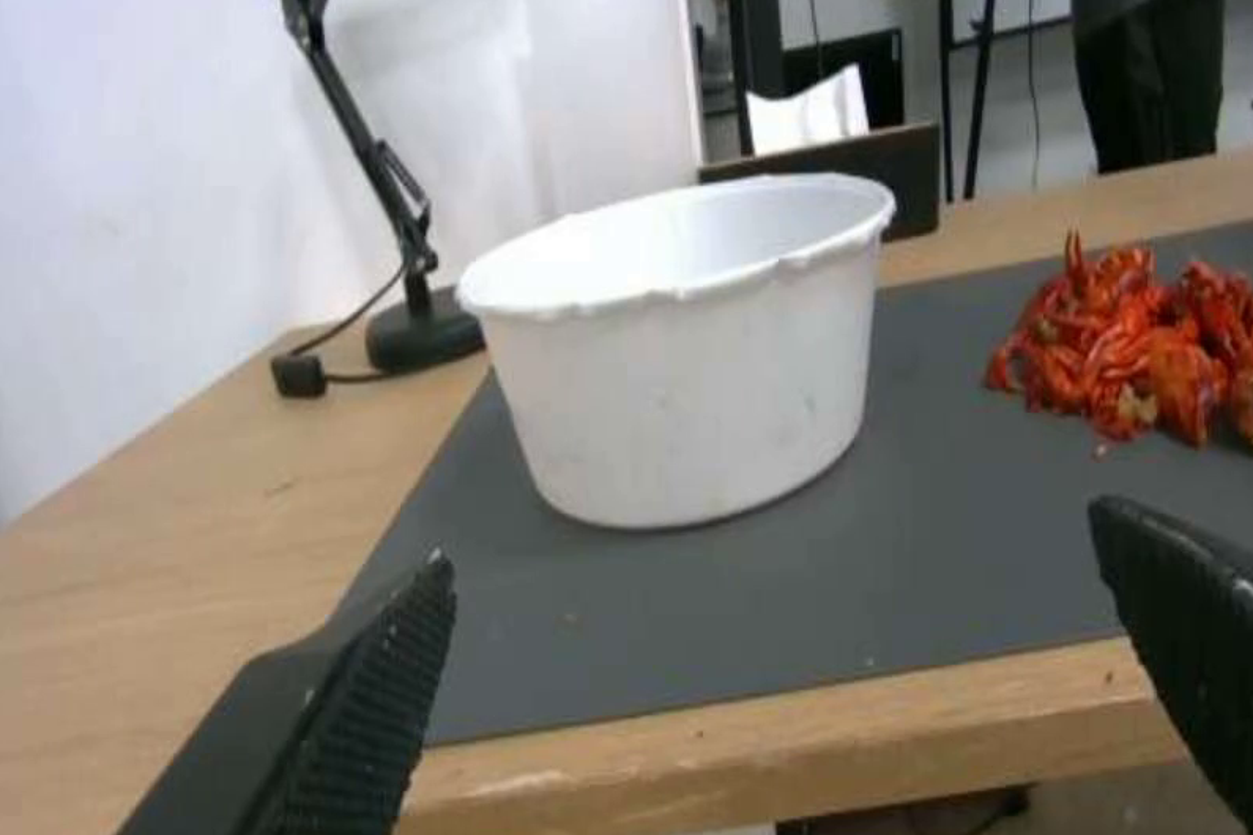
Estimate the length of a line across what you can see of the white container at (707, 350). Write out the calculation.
True span: about 18.1 cm
Opposite edges: (508, 400), (872, 309)
Apparent span = sqrt((872 - 508)^2 + (400 - 309)^2) = 375 px
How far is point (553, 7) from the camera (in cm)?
79.2
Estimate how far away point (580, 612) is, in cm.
31.7
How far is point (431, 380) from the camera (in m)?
0.659
